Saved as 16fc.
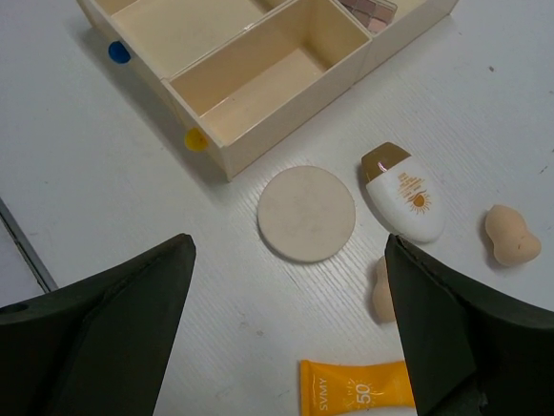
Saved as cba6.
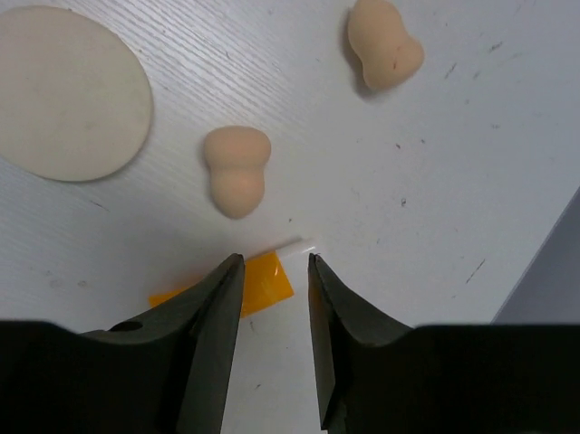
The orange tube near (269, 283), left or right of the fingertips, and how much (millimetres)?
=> My estimate is 7mm to the left.
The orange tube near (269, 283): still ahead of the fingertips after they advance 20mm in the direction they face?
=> Yes
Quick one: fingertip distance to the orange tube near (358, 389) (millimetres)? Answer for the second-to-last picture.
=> The gap is 188mm.
